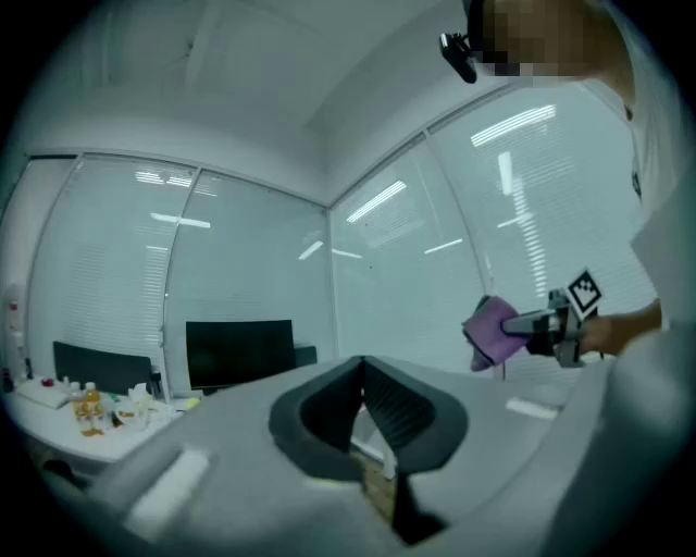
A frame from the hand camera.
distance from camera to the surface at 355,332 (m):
1.31
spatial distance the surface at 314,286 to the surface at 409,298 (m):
0.86
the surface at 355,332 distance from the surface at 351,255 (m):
0.66
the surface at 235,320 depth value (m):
1.00
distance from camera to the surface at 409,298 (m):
1.01
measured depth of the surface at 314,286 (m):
1.49
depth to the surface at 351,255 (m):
1.42
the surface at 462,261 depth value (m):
0.79
